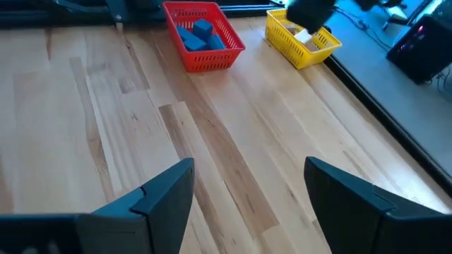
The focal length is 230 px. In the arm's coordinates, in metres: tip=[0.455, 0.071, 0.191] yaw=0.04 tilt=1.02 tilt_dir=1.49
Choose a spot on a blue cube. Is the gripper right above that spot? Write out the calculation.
Blue cube: at (203, 27)
Where the gripper would land: (206, 244)
Gap right in the picture ~ -0.036 m
Gap up in the picture ~ 0.381 m
Picture right, in the arm's axes = (cos(yaw), sin(yaw)) = (cos(0.04), sin(0.04)) = (0.999, 0.040)
Picture up, in the arm's axes = (-sin(yaw), cos(yaw)) = (-0.040, 0.999)
Move = gap right * picture right + gap up * picture up = -0.036 * (0.999, 0.040) + 0.381 * (-0.040, 0.999) = (-0.051, 0.379) m
Goal = tip + move = (0.455, 0.071) + (-0.051, 0.379) = (0.404, 0.450) m
Length of the move = sqrt((-0.051)**2 + 0.379**2) = 0.382 m
Lined up (within 0.02 m)? 0.382 >= 0.02, so no
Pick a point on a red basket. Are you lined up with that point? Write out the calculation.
Red basket: at (184, 13)
Where the gripper would land: (206, 244)
Gap right in the picture ~ -0.076 m
Gap up in the picture ~ 0.416 m
Picture right, in the arm's axes = (cos(yaw), sin(yaw)) = (cos(0.04), sin(0.04)) = (0.999, 0.040)
Picture up, in the arm's axes = (-sin(yaw), cos(yaw)) = (-0.040, 0.999)
Move = gap right * picture right + gap up * picture up = -0.076 * (0.999, 0.040) + 0.416 * (-0.040, 0.999) = (-0.093, 0.413) m
Goal = tip + move = (0.455, 0.071) + (-0.093, 0.413) = (0.362, 0.484) m
Length of the move = sqrt((-0.093)**2 + 0.413**2) = 0.423 m
Lined up (within 0.02 m)? 0.423 >= 0.02, so no
